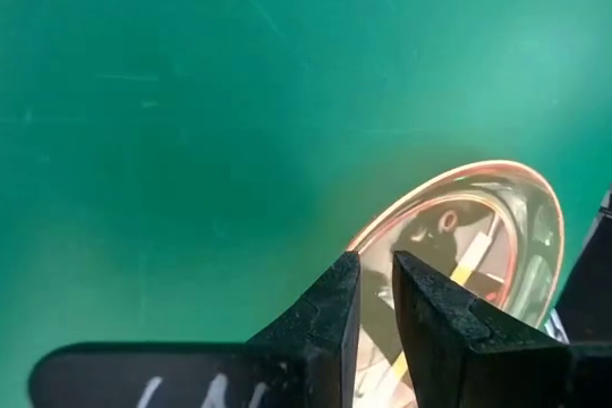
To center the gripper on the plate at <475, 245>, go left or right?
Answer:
Right
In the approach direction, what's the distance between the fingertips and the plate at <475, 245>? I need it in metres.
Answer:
0.058 metres
